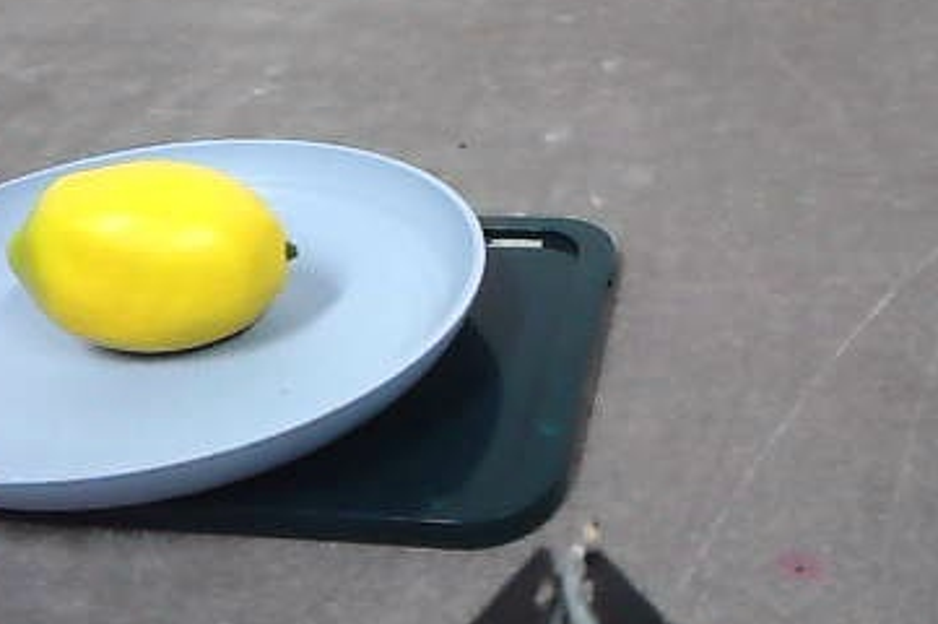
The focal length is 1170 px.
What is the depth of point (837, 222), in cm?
42.8
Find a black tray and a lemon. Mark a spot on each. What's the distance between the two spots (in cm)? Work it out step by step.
Black tray: pixel (469, 461), depth ≈ 31.8 cm
Lemon: pixel (139, 253), depth ≈ 32.9 cm
Difference in the image plane ≈ 11.0 cm
Depth difference = 32.9 − 31.8 = 1.1 cm
Total distance = √(difference in the image plane² + depth difference²) = √(11.0² + 1.1²) = 11.1 cm
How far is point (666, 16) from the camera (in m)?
0.613
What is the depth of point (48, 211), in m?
0.334
